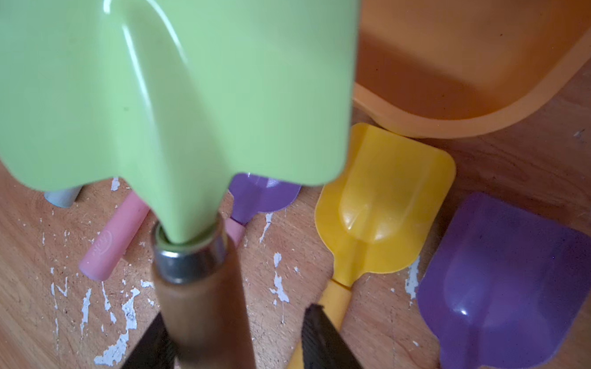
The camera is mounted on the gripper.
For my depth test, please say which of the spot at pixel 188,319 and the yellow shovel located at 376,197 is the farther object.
the yellow shovel located at 376,197
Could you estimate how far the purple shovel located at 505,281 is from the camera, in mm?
approximately 208 millimeters
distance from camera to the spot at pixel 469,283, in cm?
approximately 21.1 centimeters
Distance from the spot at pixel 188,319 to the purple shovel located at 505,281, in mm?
approximately 202 millimeters
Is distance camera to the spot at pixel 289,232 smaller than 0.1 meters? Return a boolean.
false
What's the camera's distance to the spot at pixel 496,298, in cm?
approximately 21.0 centimeters
